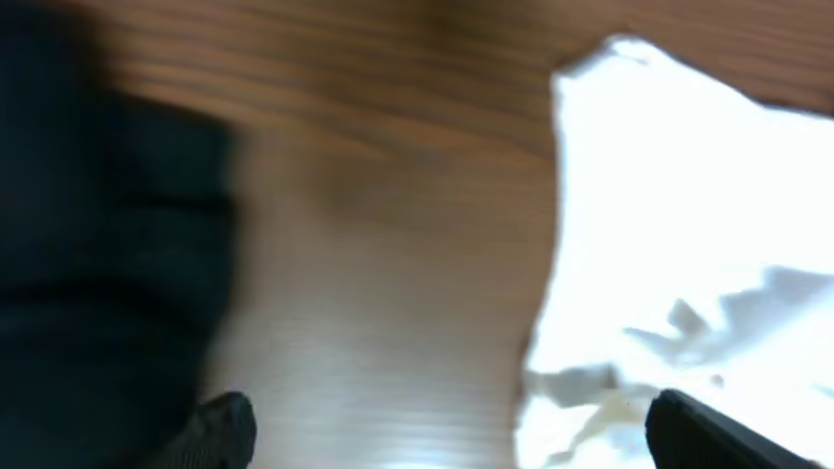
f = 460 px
**How far forward is the white fabric at column 719, row 187, measured from the fingertips along where the gripper points? Reply in plain English.**
7 in ahead.

**If the end effector should aim straight at the black garment at column 117, row 216, what in-plane move is needed? Reply in plain English.**
Slide 5 in left and 0 in up.

**the depth at the black garment at column 117, row 216? Reply in plain English.**
7 in from the camera.

**how far left or right do the fingers have to go to be in line with the white fabric at column 719, row 187
Reply in plain English.**
6 in right.

